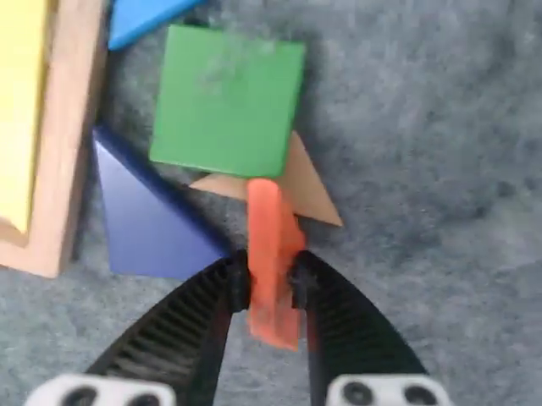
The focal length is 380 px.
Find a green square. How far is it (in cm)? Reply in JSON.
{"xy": [227, 101], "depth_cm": 9.9}
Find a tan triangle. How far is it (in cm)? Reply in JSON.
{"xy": [312, 202], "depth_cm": 11.5}
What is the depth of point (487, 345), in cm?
14.2
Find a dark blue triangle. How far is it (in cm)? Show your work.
Pixel: (148, 220)
Endpoints: (107, 248), (170, 183)
Apparent size = √((170 − 107)² + (248 − 183)²) = 91 px
Real size ≈ 2.8 cm
Depth = focal length × real size / apparent size = 380 × 2.8 / 91 = 11.7 cm
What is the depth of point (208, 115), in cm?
10.0
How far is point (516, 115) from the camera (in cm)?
10.9
